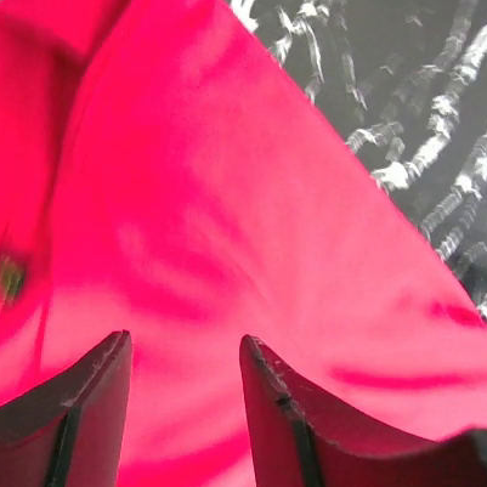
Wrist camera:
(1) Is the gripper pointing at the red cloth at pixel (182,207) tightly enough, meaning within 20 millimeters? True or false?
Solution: true
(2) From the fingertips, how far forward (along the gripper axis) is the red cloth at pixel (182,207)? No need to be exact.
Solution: 6 centimeters or so.
